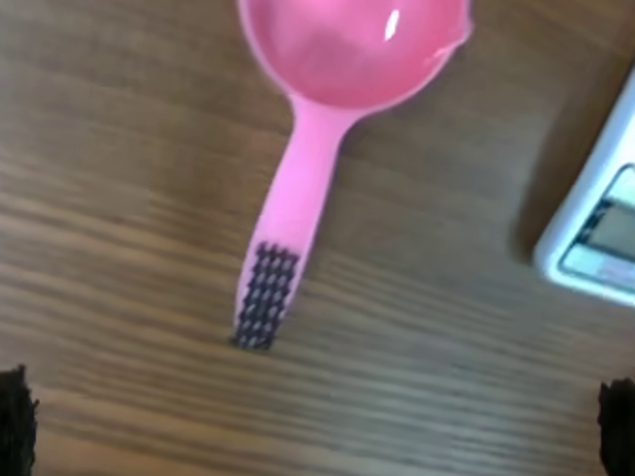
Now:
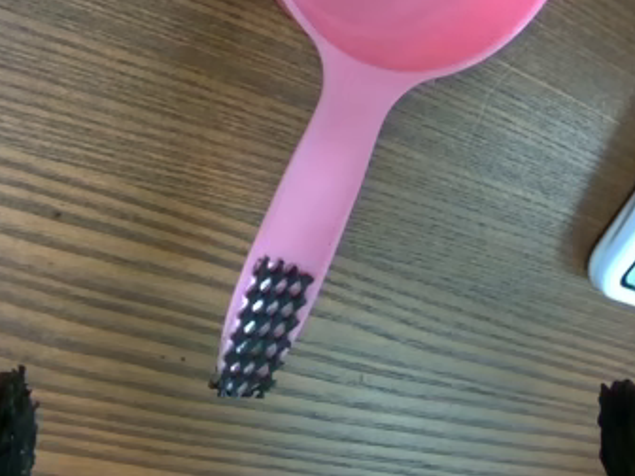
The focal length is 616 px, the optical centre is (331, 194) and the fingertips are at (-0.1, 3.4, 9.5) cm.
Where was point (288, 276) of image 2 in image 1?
[279, 258]
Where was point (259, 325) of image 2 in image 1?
[262, 292]
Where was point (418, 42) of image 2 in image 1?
[361, 89]
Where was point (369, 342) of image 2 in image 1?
[354, 320]
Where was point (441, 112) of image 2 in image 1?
[397, 138]
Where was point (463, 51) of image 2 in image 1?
[393, 95]
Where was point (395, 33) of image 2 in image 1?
[346, 83]
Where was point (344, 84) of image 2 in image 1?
[310, 120]
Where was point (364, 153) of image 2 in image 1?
[327, 167]
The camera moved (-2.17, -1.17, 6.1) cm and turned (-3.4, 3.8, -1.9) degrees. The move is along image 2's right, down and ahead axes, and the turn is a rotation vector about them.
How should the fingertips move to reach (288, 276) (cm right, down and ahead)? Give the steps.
Same point in image 1: (279, 258)
Lens distortion: small
With the camera's turn undone = (279, 258) rotated by (3.4, -3.8, 1.9) degrees = (236, 219)
Parallax in y = 219 - 276 = -57 px
Pixels from centre = 219 - 194 = 25 px
Depth = (focal length * move down - pixels from centre * move ahead) / parallax = (616 * (-1.17) - 25 * 6.1) / (-57) = (-720.72 - 152.5) / (-57) = -873.22 / (-57) = 15.3 cm
Right of the camera = (x - centre x) * depth / focal length = (288 - 331) * 15.3 / 616 = -1.1 cm
Down from the camera = (y - centre y) * depth / focal length = (276 - 194) * 15.3 / 616 = 2.0 cm
From the fingertips = (right, down, depth) - fingertips = (-1.1, 2.0, 15.3) - (-0.1, 3.4, 9.5) = (-1.0, -1.4, 5.8) cm
Would the fingertips close on that exact spot? no
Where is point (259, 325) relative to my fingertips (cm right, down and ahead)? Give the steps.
Same point in image 1: (262, 292)
Lens distortion: small
With the camera's turn undone = (262, 292) rotated by (3.4, -3.8, 1.9) degrees = (218, 253)
Parallax in y = 253 - 325 = -72 px
Pixels from centre = 253 - 194 = 59 px
Depth = (focal length * move down - pixels from centre * move ahead) / parallax = (616 * (-1.17) - 59 * 6.1) / (-72) = (-720.72 - 359.9) / (-72) = -1080.62 / (-72) = 15.0 cm
Right of the camera = (x - centre x) * depth / focal length = (259 - 331) * 15.0 / 616 = -1.8 cm
Down from the camera = (y - centre y) * depth / focal length = (325 - 194) * 15.0 / 616 = 3.2 cm
From the fingertips = (right, down, depth) - fingertips = (-1.8, 3.2, 15.0) - (-0.1, 3.4, 9.5) = (-1.7, -0.2, 5.5) cm
Would the fingertips close on that exact spot? no
